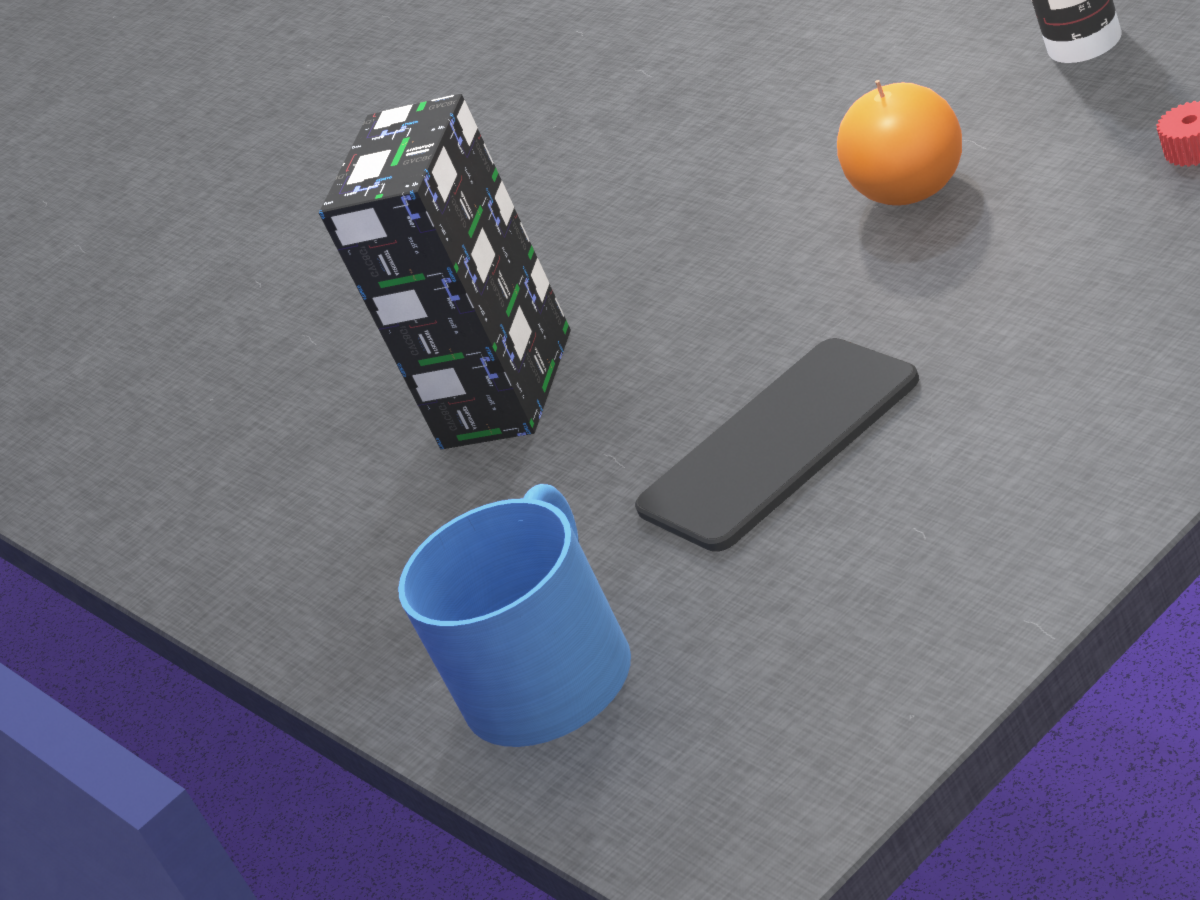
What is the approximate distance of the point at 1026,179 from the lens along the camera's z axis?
1430mm

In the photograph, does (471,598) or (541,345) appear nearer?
(471,598)

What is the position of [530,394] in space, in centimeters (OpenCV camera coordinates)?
(-3.9, -3.1, 141.3)

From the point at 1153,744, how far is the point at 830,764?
0.907m

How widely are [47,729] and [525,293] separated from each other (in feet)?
1.954

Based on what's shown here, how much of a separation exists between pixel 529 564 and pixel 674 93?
514mm

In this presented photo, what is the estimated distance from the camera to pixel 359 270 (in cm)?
136.1

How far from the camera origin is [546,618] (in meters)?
1.169

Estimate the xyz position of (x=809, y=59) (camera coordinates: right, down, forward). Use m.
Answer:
(0.134, -0.251, 1.633)

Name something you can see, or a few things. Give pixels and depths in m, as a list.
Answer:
- box [447,272]: 1.350 m

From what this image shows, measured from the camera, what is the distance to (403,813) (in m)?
2.224

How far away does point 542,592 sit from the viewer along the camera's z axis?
1.163 meters

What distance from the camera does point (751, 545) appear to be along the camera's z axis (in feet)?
4.143

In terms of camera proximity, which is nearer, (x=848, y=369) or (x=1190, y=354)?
(x=1190, y=354)

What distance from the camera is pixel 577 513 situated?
4.390ft

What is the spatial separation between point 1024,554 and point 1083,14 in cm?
44.0

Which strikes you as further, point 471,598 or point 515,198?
point 515,198

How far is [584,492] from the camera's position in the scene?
4.431 feet
